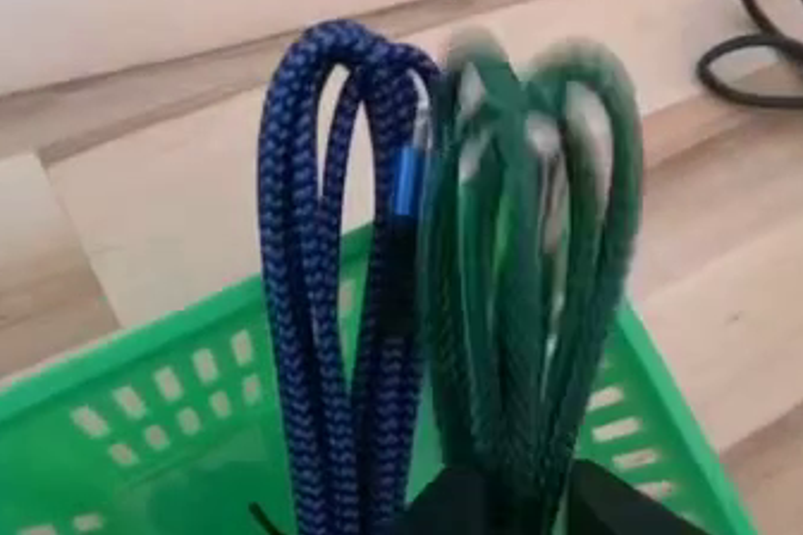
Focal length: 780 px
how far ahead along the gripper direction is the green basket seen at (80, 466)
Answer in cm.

~3.4 cm

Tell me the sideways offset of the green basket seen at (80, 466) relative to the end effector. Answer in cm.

8.2 cm to the left

